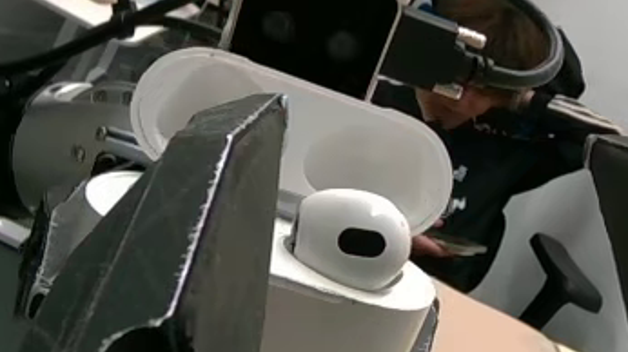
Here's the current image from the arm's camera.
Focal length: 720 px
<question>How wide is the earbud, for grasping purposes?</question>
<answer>23 mm</answer>
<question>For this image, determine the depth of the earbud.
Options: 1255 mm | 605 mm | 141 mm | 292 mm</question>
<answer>141 mm</answer>
